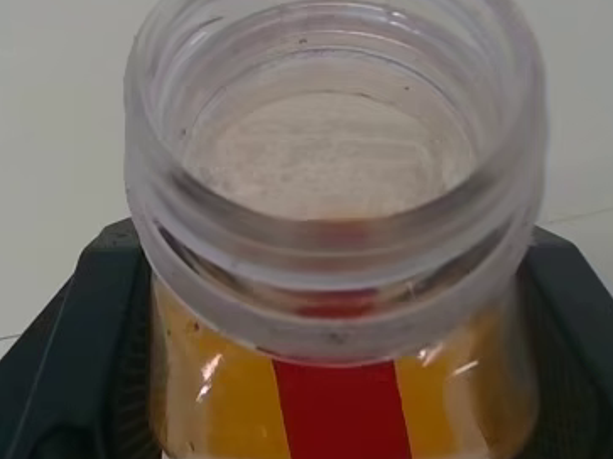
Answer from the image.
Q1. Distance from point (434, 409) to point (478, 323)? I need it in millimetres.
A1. 10

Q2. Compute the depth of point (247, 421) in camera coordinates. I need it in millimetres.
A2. 67

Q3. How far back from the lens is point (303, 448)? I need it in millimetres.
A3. 67

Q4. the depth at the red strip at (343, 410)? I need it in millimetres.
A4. 67

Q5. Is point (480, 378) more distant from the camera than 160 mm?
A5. no

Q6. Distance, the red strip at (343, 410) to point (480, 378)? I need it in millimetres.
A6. 15

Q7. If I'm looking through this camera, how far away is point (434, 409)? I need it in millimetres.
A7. 69

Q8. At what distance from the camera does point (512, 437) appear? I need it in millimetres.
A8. 72

